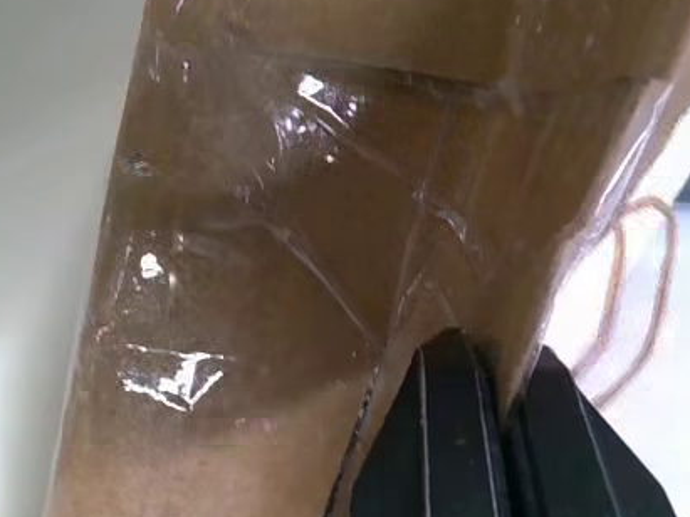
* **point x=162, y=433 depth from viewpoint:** 5 inches
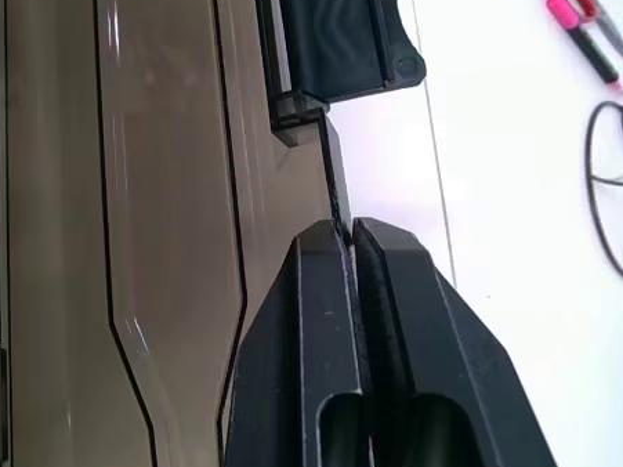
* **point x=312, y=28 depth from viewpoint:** 4 inches
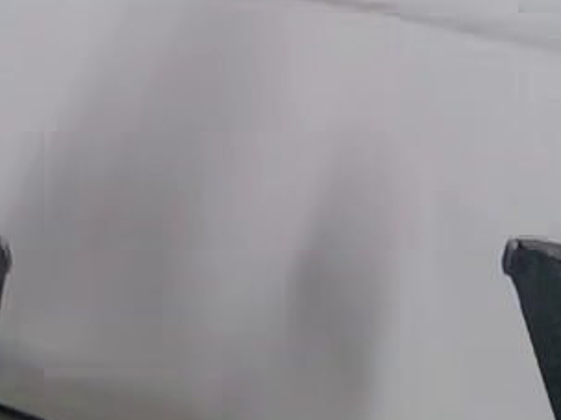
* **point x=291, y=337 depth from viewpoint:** 8 inches
